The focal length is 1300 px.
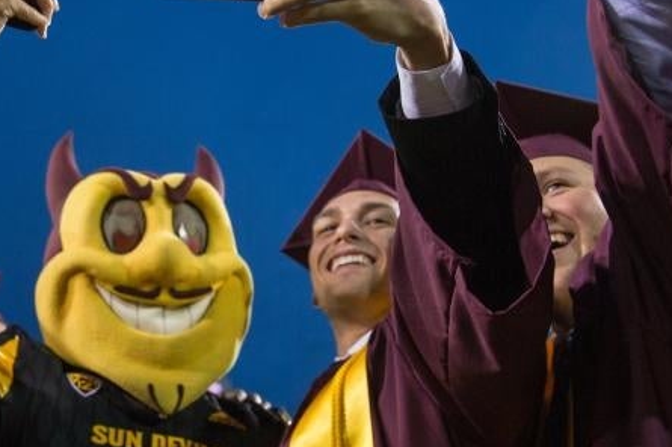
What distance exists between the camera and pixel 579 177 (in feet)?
9.71

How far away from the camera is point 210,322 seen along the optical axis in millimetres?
3346

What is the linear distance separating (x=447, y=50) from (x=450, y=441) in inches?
29.0

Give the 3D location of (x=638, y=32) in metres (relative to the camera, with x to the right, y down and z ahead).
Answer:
(0.48, -0.30, 2.06)

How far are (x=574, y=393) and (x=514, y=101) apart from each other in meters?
0.97

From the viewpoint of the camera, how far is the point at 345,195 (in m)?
3.54

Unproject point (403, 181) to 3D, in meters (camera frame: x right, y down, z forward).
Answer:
(0.12, -0.07, 2.23)

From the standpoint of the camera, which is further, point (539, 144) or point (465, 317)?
point (539, 144)

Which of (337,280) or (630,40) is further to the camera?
(337,280)

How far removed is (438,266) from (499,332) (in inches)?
6.0

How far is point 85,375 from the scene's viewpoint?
3236mm

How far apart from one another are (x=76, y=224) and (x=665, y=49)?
1.82m

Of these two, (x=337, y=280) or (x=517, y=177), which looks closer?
(x=517, y=177)

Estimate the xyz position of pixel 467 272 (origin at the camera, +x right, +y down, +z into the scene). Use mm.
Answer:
(219, 81, 2191)

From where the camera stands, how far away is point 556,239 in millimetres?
2862

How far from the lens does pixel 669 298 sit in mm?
2143

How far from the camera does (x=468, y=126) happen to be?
2144 mm

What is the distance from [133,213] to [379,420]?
1.19 metres

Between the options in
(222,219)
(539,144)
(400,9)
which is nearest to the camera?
(400,9)

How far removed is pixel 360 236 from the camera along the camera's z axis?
11.2 feet

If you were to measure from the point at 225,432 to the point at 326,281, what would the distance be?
47cm

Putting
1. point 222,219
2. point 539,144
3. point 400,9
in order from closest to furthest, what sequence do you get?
point 400,9 < point 539,144 < point 222,219

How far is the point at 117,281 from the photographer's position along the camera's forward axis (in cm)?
327
